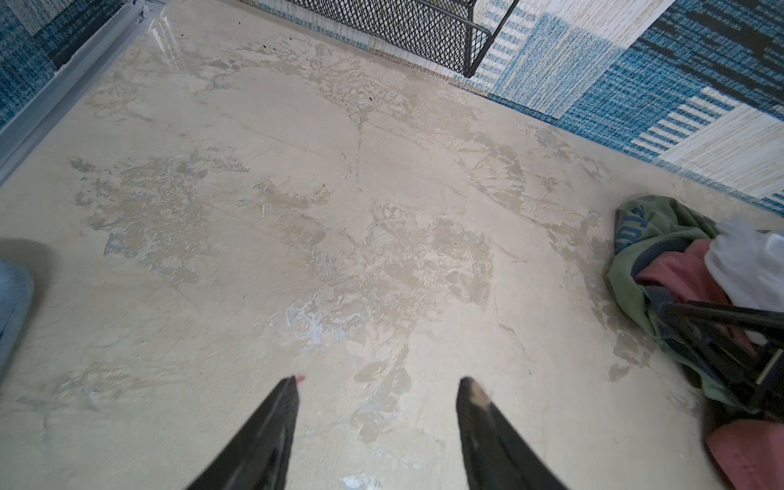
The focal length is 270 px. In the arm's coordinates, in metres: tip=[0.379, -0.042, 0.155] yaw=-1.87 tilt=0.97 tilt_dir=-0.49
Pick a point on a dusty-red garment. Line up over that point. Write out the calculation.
Dusty-red garment: at (676, 271)
Where the gripper would land: (326, 392)
Error right in the picture ≈ 0.385 m
Error up in the picture ≈ 0.110 m
Picture right, in the arm's axes = (cos(yaw), sin(yaw)) = (cos(-1.87), sin(-1.87)) = (-0.295, -0.956)
Picture up, in the arm's axes = (-sin(yaw), cos(yaw)) = (0.956, -0.295)
Move = error right × picture right + error up × picture up = 0.385 × (-0.295, -0.956) + 0.110 × (0.956, -0.295) = (-0.008, -0.401) m
Goal = tip + move = (0.379, -0.042) + (-0.008, -0.401) = (0.371, -0.443) m
Length of the move = √((-0.008)² + (-0.401)²) = 0.401 m
Lined up to begin with (within 0.02 m)? 0.401 ≥ 0.02, so no
